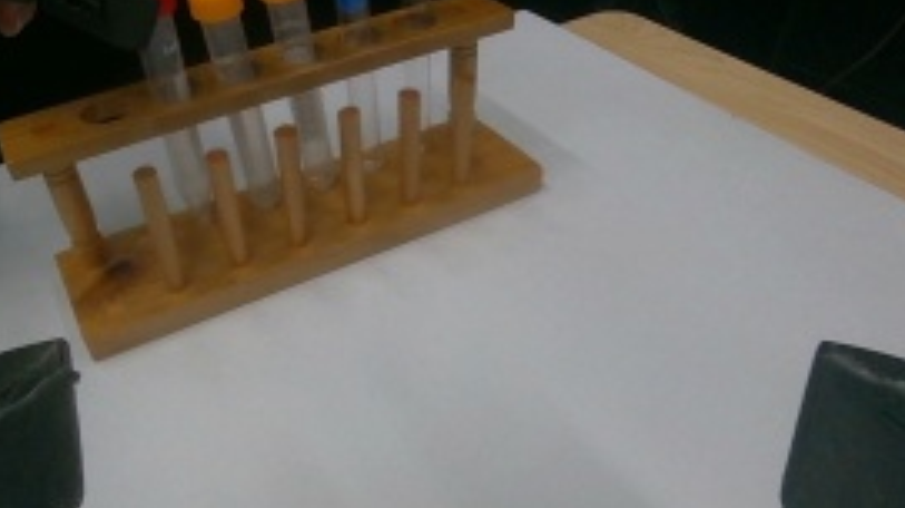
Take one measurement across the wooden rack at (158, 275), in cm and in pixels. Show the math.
Physical span ~ 20.0 cm
Edge pixels: (71, 234), (473, 100)
Span in the image = sqrt((473 - 71)**2 + (234 - 100)**2) = 424 px
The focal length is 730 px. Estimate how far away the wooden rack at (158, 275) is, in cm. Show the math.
Distance from the camera = focal length * physical span / span in the image = 730 * 20.0 / 424 = 34.4 cm
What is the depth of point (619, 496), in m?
0.252
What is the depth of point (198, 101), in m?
0.302
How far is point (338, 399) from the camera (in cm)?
29.2
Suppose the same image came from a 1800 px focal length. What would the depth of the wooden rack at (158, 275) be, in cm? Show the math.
Distance from the camera = focal length * physical span / span in the image = 1800 * 20.0 / 424 = 84.9 cm
